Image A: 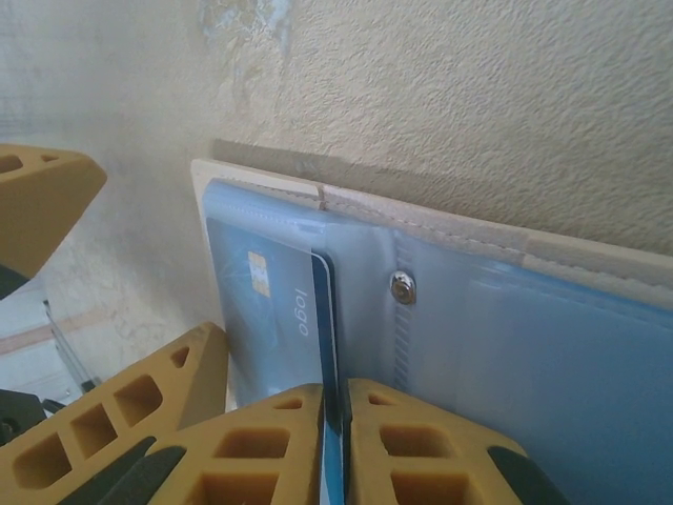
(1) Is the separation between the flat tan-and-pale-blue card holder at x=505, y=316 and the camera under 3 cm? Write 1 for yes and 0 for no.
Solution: 0
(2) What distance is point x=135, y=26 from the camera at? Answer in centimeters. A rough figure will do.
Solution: I'd estimate 15 cm.
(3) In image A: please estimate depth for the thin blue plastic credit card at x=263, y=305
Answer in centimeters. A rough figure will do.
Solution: It's 11 cm away.
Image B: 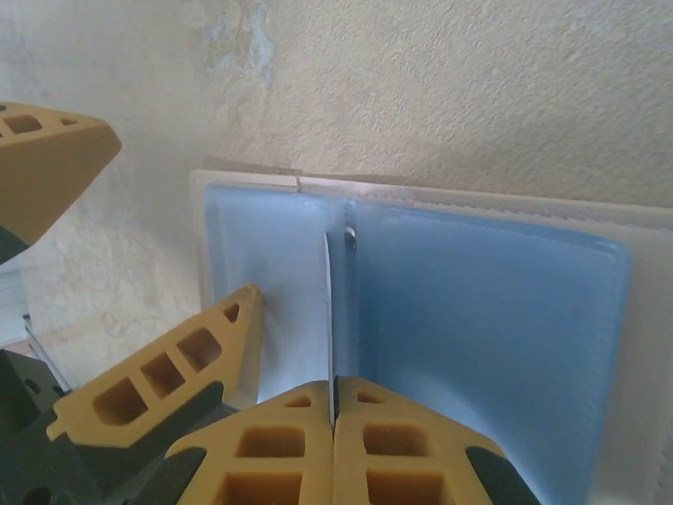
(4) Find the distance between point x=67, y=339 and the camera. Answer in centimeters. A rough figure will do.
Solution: Roughly 43 cm from the viewpoint.
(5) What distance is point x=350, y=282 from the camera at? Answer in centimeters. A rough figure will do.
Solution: About 12 cm.
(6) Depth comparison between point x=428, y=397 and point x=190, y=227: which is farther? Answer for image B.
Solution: Point x=190, y=227 is further.
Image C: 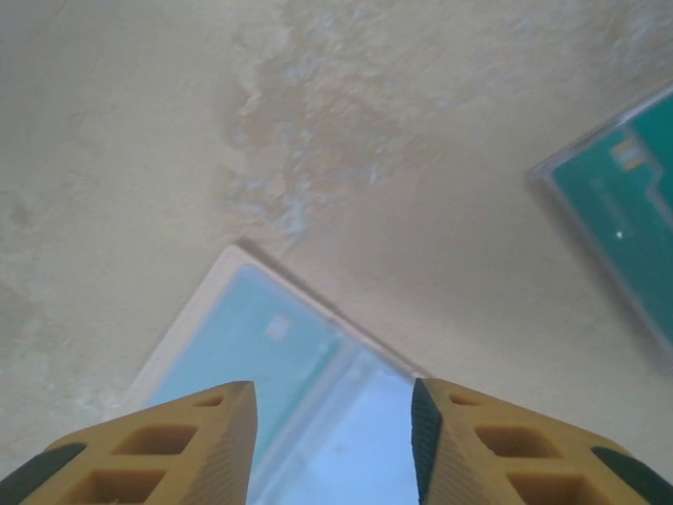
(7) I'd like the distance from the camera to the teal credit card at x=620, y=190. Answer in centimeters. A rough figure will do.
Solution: Estimated at 16 cm.
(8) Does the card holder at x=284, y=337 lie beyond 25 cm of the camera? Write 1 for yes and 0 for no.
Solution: 0
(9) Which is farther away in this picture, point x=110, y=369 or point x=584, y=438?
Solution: Point x=110, y=369.
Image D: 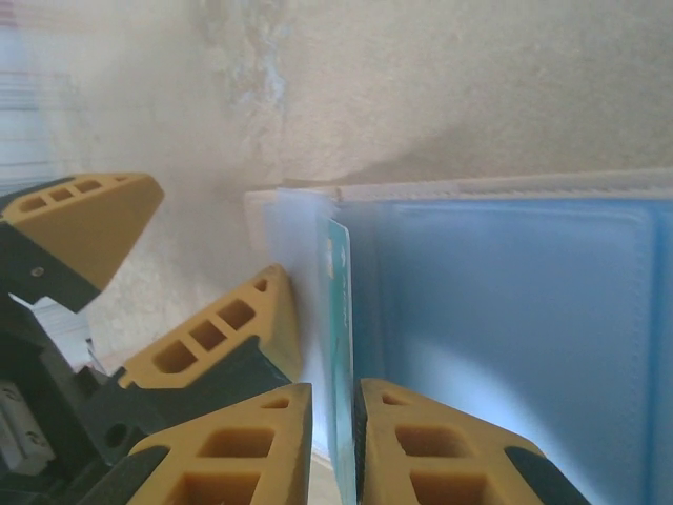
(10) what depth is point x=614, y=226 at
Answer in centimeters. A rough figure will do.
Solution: Roughly 8 cm from the viewpoint.
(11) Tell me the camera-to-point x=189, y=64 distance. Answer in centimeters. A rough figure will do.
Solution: Maybe 19 cm.
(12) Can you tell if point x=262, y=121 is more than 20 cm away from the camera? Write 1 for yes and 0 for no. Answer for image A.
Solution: 0
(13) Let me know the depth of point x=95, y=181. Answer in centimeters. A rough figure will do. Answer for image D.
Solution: The depth is 20 cm.
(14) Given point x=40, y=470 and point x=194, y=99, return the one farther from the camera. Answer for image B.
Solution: Point x=194, y=99 is deeper.
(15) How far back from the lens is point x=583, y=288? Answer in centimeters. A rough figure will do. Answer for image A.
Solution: 6 cm from the camera.
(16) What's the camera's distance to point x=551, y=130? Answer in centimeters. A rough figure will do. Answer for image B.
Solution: 8 cm, roughly.
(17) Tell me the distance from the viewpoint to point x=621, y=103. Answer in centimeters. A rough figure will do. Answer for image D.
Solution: I'd say 7 cm.
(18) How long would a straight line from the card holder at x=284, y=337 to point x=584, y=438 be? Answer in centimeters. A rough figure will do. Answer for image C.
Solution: About 14 cm.
